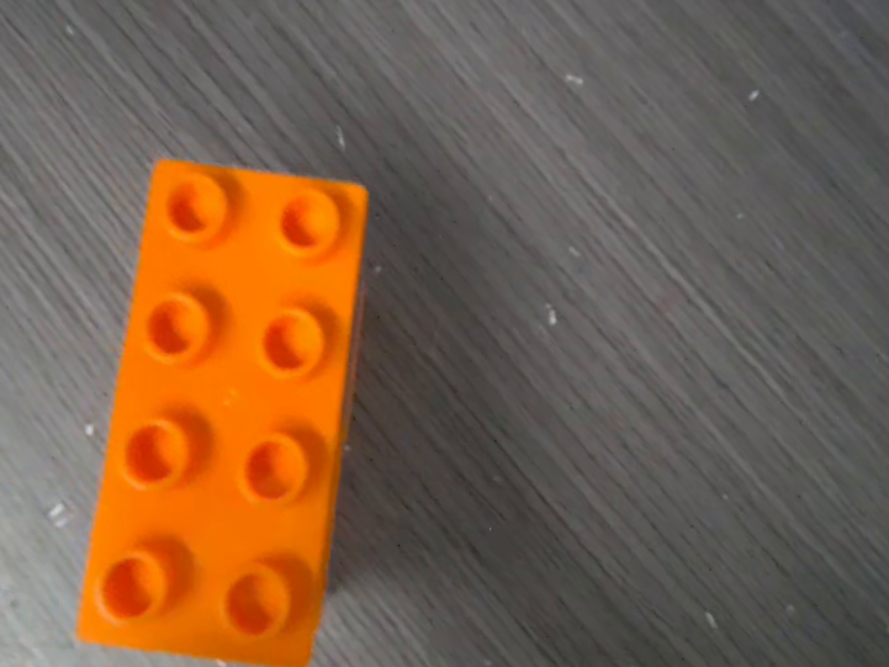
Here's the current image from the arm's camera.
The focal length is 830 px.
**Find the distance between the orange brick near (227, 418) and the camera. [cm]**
About 11.0 centimeters

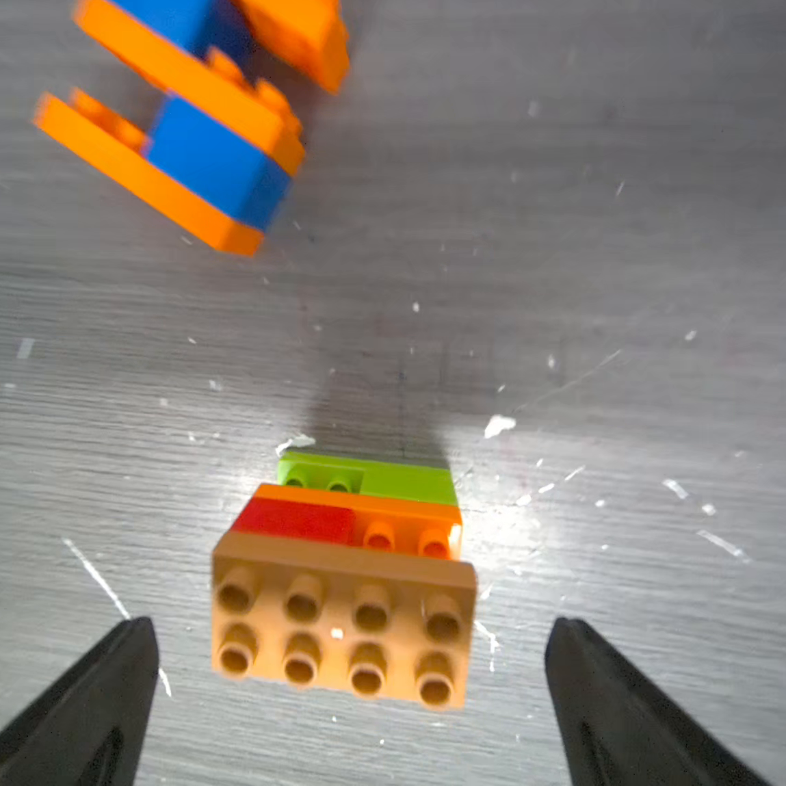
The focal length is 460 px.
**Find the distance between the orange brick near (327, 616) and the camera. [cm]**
About 10.7 centimeters

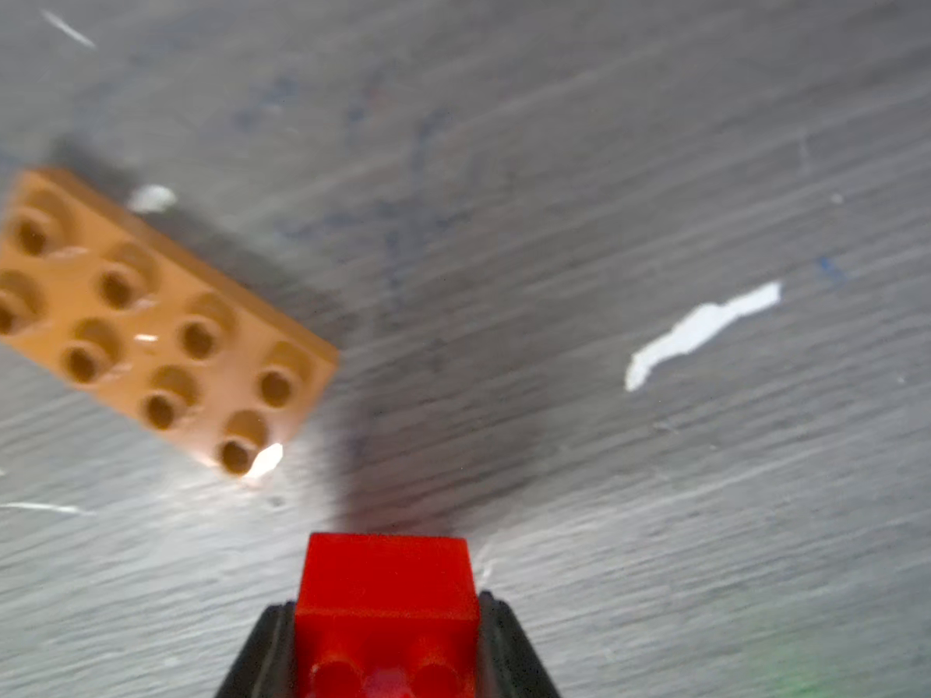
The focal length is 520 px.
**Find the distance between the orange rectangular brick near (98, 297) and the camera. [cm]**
About 9.2 centimeters

